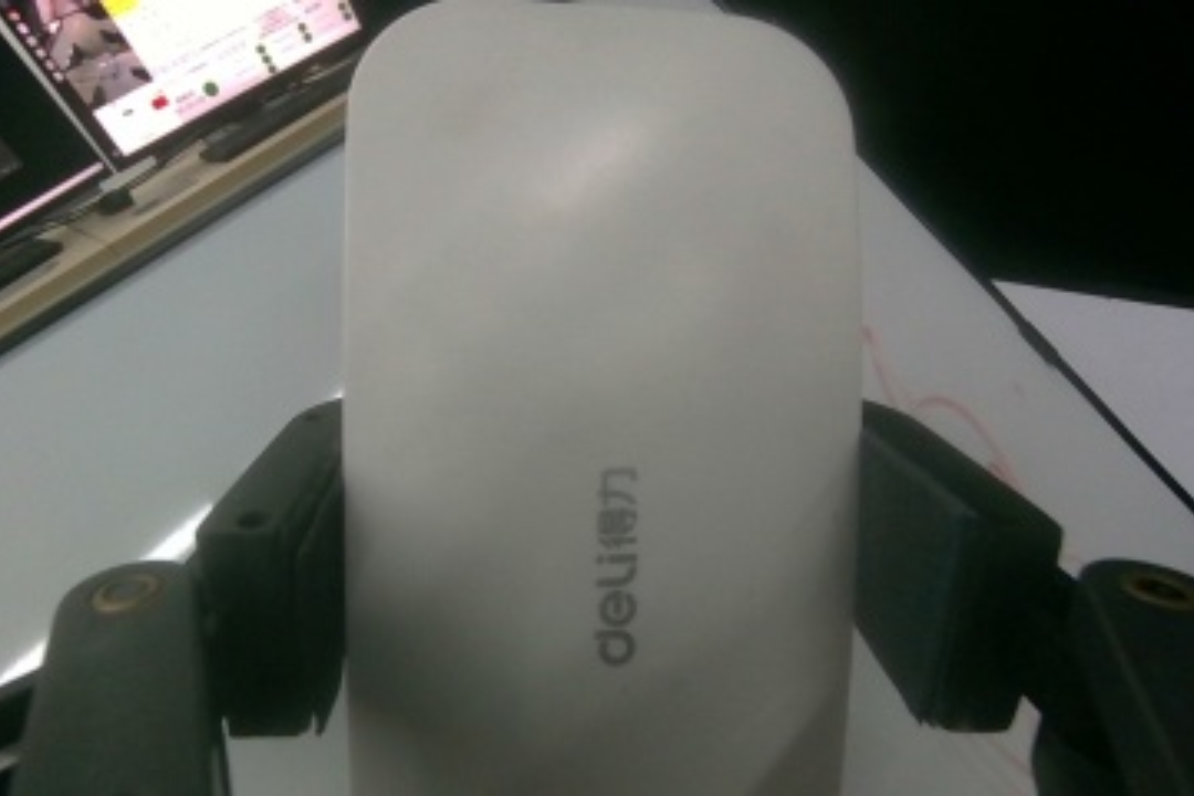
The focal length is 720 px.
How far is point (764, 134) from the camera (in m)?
0.09
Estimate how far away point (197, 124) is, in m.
1.46
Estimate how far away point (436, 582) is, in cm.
8.1
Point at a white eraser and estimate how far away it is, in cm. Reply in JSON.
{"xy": [605, 273], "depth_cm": 8.1}
